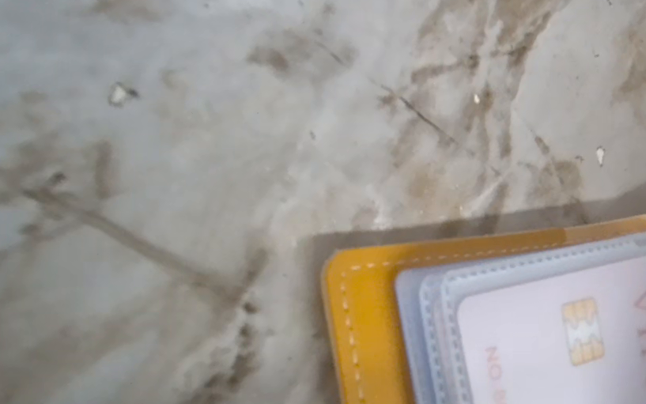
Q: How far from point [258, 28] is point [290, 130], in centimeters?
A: Approximately 1.8 centimeters
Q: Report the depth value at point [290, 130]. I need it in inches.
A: Approximately 4.2 inches
